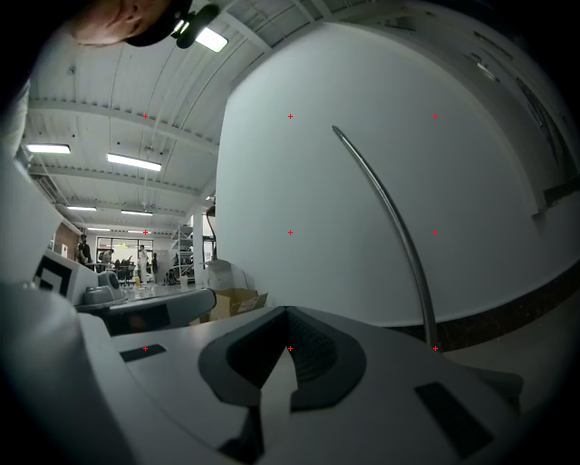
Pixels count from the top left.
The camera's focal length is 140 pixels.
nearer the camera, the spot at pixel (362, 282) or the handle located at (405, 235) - The handle located at (405, 235)
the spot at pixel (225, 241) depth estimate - 773 mm
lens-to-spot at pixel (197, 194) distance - 4068 mm
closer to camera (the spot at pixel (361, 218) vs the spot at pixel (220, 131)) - The spot at pixel (361, 218)
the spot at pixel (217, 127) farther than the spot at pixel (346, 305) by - 1784 mm
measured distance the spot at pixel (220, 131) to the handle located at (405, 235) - 3390 mm
